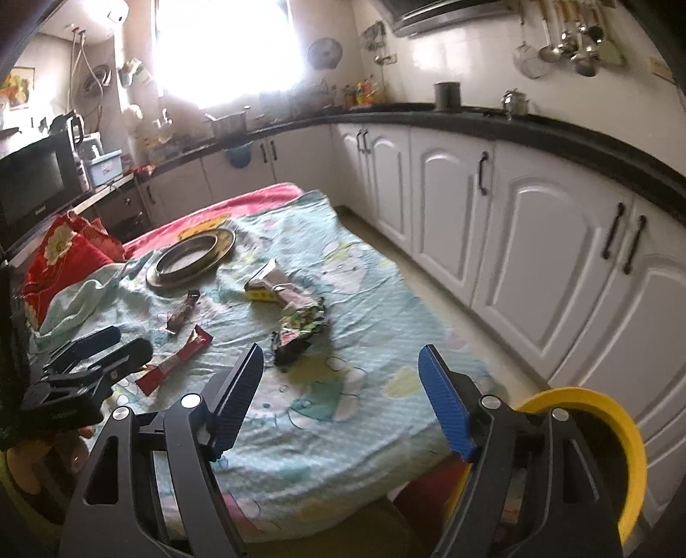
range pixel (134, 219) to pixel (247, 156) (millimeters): 753
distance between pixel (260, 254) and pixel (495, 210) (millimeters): 615
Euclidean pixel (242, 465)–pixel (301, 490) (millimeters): 52
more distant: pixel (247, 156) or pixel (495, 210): pixel (247, 156)
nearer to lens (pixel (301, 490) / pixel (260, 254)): pixel (301, 490)
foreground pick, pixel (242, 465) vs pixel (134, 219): pixel (242, 465)
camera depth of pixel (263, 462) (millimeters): 166
